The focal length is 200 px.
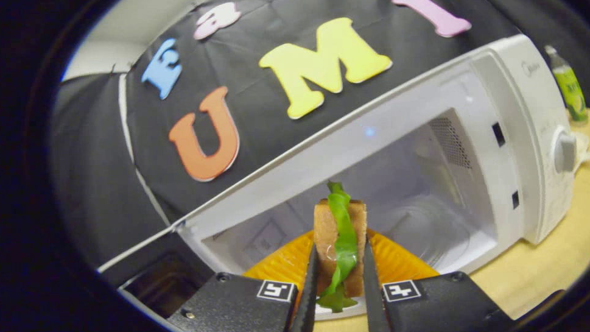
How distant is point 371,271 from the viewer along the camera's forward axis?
3.22 inches

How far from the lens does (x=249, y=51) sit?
0.551m

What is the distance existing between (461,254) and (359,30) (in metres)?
0.694

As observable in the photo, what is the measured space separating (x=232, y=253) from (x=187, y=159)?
57.6cm

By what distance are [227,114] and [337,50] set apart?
0.418m

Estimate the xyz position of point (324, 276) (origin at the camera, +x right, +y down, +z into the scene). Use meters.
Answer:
(0.014, 0.079, 0.104)

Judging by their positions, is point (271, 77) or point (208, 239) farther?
point (271, 77)

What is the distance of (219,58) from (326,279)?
0.757 m

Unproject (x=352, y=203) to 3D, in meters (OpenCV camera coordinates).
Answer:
(0.036, 0.028, 0.119)

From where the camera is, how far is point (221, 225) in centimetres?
17.3

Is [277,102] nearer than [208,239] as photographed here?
No

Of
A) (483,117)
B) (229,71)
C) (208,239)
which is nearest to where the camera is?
(483,117)

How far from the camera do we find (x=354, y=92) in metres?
0.493

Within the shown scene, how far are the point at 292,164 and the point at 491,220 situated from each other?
199 mm

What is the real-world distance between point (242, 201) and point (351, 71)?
51.7 cm

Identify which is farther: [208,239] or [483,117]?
[208,239]

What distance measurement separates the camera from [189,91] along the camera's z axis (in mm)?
628

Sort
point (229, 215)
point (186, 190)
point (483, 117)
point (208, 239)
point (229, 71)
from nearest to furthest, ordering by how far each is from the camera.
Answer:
point (483, 117) → point (229, 215) → point (208, 239) → point (229, 71) → point (186, 190)

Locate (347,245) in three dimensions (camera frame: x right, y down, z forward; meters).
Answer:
(0.029, 0.054, 0.104)

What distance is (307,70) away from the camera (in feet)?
1.716

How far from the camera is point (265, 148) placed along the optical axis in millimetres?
573

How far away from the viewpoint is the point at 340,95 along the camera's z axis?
505 mm

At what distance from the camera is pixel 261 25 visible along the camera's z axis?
0.536 meters
